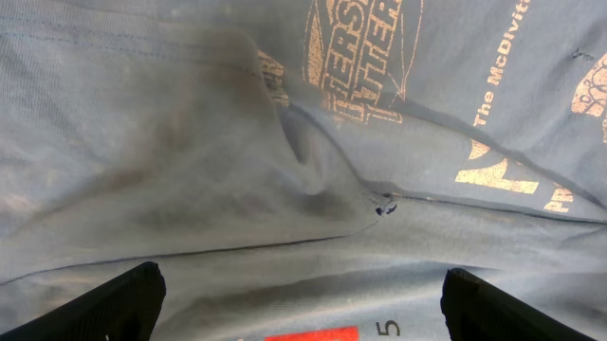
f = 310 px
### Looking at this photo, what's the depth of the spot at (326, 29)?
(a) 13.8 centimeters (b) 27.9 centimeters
(a) 13.8 centimeters

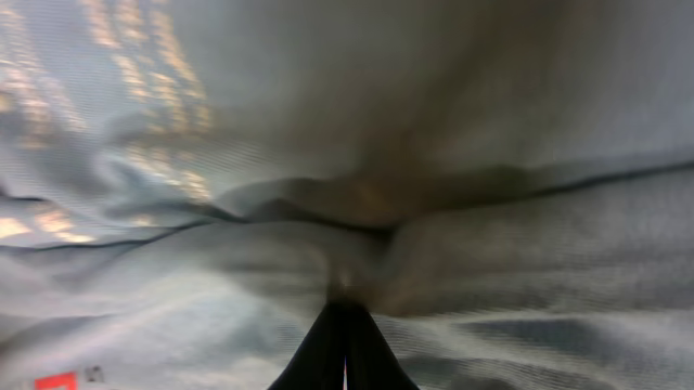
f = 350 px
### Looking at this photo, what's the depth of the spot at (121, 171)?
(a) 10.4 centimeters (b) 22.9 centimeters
(a) 10.4 centimeters

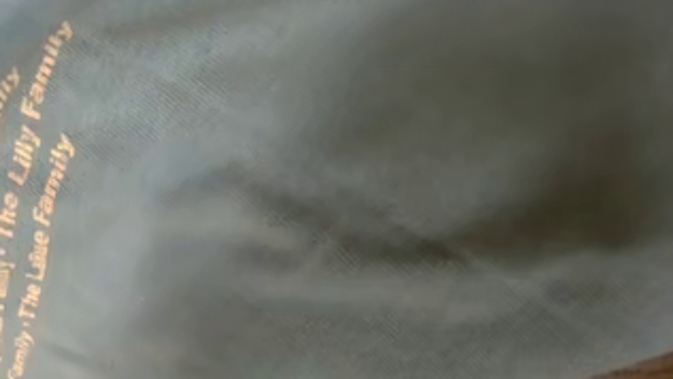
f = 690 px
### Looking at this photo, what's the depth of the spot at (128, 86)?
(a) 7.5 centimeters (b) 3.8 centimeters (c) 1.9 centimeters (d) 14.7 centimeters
(d) 14.7 centimeters

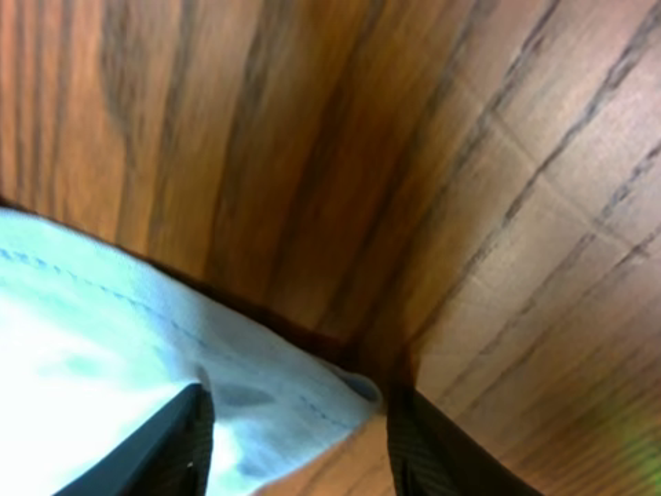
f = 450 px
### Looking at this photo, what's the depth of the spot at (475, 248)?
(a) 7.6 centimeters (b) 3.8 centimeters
(a) 7.6 centimeters

